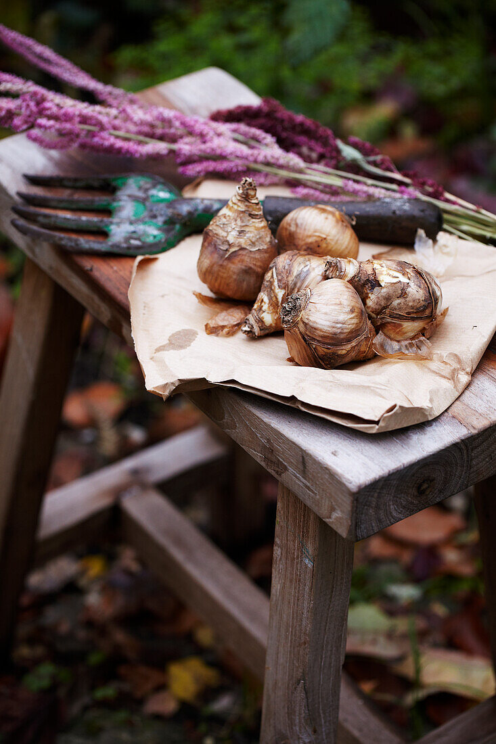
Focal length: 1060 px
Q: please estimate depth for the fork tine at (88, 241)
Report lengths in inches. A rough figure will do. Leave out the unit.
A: 27
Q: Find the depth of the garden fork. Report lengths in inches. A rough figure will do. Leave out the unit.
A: 27
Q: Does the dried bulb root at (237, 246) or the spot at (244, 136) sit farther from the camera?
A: spot at (244, 136)
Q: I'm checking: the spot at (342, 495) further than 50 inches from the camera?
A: No
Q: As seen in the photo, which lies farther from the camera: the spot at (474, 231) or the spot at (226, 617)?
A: spot at (226, 617)
